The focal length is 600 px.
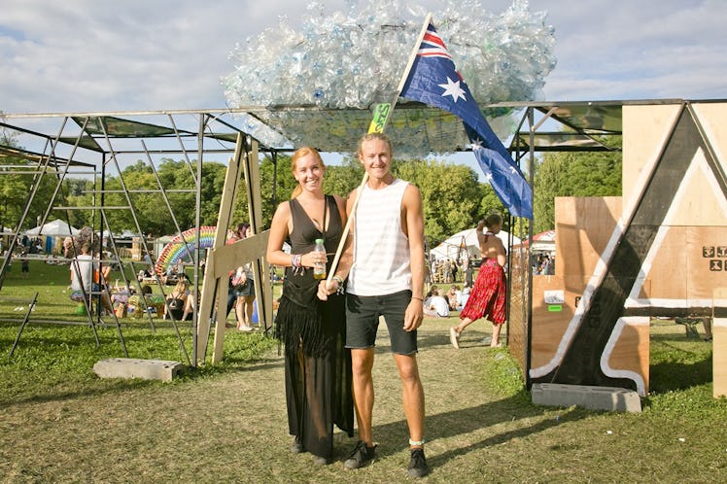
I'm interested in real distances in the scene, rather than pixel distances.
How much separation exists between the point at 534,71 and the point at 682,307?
2553 mm

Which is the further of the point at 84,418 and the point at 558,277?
the point at 558,277

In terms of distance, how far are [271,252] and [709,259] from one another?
13.5ft

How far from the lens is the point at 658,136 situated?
5.40m

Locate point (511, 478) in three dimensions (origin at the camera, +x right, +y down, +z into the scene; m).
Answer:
(0.88, 1.41, 3.58)

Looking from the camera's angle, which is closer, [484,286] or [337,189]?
[484,286]

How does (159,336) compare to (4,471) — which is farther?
(159,336)

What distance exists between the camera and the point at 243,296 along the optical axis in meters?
10.0

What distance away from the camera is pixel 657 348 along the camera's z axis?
814 centimetres

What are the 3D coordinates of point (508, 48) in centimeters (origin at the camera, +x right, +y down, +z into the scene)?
(125, -167, 518)

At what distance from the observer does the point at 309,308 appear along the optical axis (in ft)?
12.6

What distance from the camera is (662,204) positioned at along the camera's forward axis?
545 cm

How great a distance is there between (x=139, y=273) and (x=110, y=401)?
20227 millimetres

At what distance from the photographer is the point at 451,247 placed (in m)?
35.9

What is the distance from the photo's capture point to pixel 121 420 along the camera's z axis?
467cm

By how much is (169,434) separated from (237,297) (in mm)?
5820

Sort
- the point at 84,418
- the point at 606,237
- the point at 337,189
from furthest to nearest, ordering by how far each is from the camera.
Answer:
the point at 337,189 > the point at 606,237 > the point at 84,418

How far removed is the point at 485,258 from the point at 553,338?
8.89 feet

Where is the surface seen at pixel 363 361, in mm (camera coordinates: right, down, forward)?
(3, 729, 3674)

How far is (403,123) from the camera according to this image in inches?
243

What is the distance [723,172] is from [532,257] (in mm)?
1798

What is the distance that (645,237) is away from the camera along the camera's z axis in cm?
549

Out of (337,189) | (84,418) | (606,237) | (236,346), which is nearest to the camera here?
(84,418)
